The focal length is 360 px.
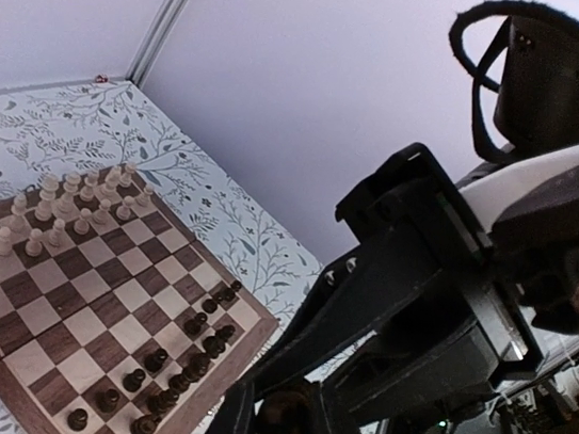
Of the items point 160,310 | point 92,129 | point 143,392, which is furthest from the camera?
point 92,129

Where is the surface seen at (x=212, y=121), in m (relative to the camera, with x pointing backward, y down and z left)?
(-0.662, -0.182, 0.145)

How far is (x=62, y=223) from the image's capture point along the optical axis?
0.291 metres

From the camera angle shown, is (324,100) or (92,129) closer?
(92,129)

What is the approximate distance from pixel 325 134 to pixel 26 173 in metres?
0.453

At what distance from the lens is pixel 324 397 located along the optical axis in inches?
3.17

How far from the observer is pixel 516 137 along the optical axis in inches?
5.47

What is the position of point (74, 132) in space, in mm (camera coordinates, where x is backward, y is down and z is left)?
(-446, -120, 306)

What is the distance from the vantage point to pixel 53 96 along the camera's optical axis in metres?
0.466

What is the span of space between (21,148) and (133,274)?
0.232 m

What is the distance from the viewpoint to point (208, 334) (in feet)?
1.140

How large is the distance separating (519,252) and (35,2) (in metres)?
0.590

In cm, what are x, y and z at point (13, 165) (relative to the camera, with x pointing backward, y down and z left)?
(-34.3, -6.0, 32.8)

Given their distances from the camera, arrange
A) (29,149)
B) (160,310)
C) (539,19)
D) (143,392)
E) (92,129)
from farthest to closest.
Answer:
1. (92,129)
2. (29,149)
3. (160,310)
4. (143,392)
5. (539,19)

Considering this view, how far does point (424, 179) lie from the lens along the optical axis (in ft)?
0.382

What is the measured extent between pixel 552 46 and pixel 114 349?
0.350 meters

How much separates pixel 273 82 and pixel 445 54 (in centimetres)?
29.0

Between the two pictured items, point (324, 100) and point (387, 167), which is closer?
point (387, 167)

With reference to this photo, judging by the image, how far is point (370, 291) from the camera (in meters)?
0.104

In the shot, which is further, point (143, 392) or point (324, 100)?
point (324, 100)

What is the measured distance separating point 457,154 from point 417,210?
1.581 ft

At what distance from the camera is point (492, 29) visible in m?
0.433

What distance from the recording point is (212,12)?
595 millimetres
